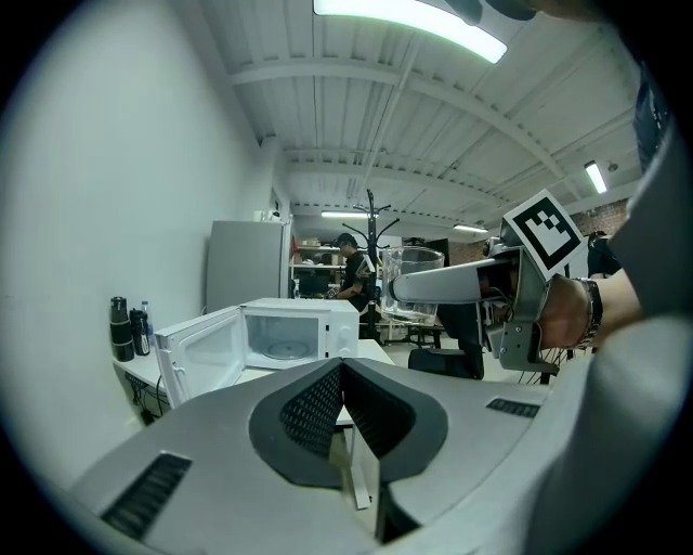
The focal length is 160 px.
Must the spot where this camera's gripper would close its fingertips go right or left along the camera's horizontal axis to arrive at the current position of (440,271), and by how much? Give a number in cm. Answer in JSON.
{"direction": "right", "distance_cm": 7.2}

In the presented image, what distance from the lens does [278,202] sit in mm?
1886

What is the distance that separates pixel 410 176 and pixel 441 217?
224.0 cm

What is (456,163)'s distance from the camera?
1922mm

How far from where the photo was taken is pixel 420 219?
13.030ft

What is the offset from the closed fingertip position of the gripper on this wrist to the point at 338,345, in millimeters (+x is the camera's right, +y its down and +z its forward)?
(-31, 183, 428)

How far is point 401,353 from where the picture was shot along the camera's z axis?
230.7 centimetres

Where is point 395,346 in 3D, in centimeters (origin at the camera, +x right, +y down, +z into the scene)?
(86.4, 118.5, 259.5)

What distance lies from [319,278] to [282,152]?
7.850ft

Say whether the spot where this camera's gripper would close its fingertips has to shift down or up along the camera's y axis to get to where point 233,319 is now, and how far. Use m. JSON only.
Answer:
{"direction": "down", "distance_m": 0.085}

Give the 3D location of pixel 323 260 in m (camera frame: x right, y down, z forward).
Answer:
(-0.530, -0.395, 3.906)

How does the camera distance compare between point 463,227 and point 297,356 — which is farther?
point 463,227

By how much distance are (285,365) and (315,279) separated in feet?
9.629

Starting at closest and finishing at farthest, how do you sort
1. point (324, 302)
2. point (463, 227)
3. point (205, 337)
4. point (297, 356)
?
point (205, 337)
point (297, 356)
point (324, 302)
point (463, 227)

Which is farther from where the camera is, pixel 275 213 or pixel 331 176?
pixel 331 176

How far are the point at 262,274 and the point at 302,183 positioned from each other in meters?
2.519

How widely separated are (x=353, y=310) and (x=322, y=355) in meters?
0.203

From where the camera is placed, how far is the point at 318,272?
12.606ft

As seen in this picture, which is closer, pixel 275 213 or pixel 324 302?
pixel 324 302

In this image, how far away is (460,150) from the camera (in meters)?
1.631

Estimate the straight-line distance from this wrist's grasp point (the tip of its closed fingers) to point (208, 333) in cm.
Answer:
40.5

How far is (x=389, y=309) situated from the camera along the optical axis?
0.528ft

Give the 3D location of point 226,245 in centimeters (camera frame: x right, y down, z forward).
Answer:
(-75.3, -20.1, 89.9)

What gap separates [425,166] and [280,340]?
296.6 cm

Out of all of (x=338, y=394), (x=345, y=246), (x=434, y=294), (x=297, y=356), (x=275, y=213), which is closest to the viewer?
(x=338, y=394)

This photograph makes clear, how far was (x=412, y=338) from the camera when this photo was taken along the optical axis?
2826 millimetres

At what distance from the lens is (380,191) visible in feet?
9.853
